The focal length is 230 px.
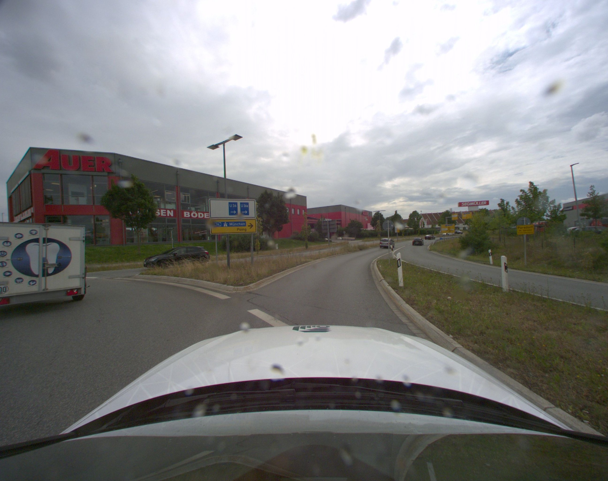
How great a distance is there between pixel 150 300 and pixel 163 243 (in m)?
29.0

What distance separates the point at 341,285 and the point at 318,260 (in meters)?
10.3

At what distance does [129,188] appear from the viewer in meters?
21.9

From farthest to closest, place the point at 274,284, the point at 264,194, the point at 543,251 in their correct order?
the point at 264,194, the point at 543,251, the point at 274,284

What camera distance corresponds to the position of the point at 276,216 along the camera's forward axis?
126 feet

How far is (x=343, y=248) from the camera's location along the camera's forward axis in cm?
3074

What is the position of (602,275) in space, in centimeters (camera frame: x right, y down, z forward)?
(1466, 177, 1136)

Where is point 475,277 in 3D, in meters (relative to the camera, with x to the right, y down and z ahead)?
(6.87, 1.55, 9.35)

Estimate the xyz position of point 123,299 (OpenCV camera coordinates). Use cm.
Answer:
(-534, 172, 656)

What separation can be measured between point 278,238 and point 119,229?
94.1 ft

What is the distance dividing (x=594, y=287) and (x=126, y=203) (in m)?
33.1

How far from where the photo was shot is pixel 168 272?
11191mm

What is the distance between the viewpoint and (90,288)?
5.68 metres

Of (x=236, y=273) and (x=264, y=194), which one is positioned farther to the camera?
(x=264, y=194)

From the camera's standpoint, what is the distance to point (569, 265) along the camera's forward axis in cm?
1367

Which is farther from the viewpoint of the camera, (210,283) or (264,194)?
(264,194)

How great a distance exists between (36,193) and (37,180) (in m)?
1.42

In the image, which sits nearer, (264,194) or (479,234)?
(479,234)

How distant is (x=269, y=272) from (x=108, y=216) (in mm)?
27245

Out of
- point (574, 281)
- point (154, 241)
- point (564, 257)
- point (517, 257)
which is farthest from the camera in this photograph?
point (154, 241)

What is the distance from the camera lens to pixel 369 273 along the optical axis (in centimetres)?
1117

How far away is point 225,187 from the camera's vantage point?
12246 mm

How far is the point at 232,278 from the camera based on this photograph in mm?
8575
